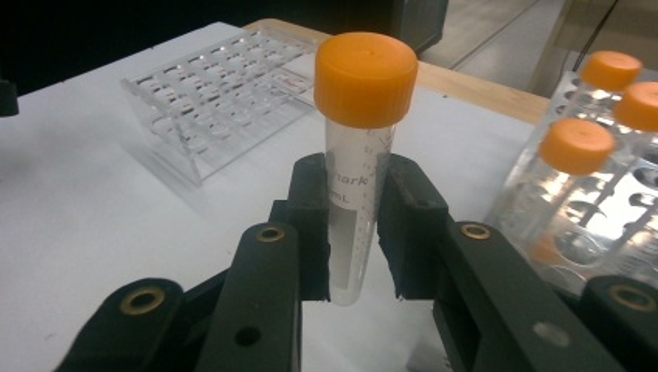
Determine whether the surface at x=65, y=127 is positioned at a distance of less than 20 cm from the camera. no
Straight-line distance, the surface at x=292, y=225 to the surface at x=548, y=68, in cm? 163.7 cm
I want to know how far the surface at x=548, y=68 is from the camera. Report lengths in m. 1.356 m
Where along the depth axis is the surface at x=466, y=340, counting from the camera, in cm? 6.8 cm
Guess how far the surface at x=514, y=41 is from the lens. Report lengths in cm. 212.2 cm
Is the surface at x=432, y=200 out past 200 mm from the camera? no
